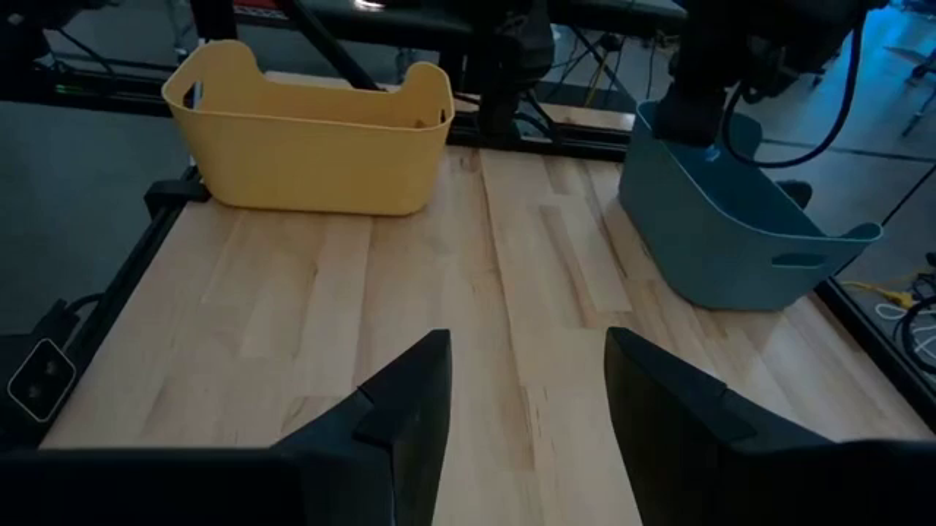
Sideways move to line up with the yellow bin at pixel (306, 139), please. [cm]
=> left 16.8 centimeters
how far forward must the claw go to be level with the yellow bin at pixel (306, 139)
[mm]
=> approximately 364 millimeters
